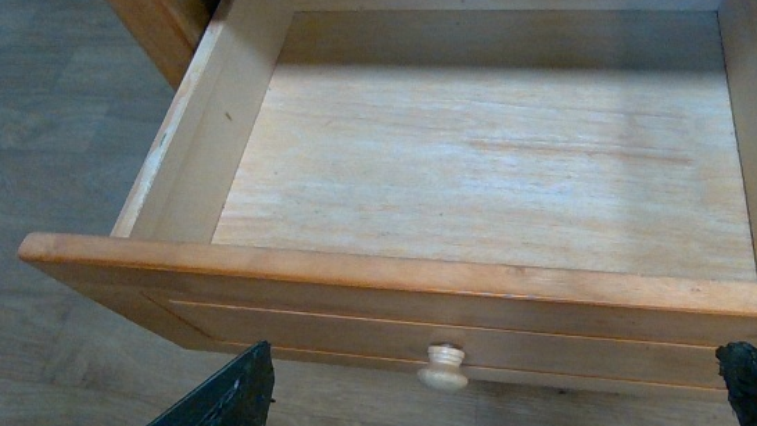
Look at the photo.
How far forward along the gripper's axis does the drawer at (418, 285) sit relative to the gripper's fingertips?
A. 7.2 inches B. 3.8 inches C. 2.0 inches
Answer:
B
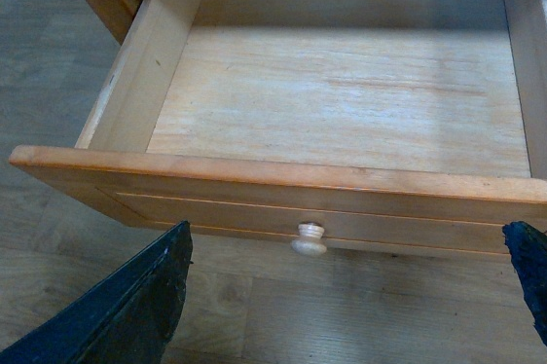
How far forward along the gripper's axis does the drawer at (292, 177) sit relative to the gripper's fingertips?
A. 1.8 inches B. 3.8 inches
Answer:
B
